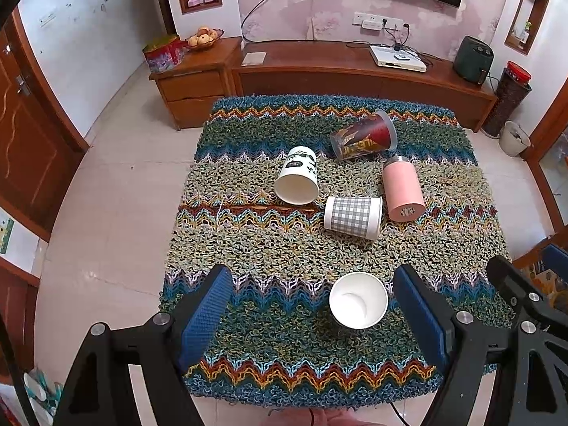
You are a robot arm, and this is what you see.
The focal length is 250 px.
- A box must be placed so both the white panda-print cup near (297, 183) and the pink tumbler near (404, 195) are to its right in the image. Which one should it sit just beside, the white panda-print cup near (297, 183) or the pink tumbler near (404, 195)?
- The white panda-print cup.
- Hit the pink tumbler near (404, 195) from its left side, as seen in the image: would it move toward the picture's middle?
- No.
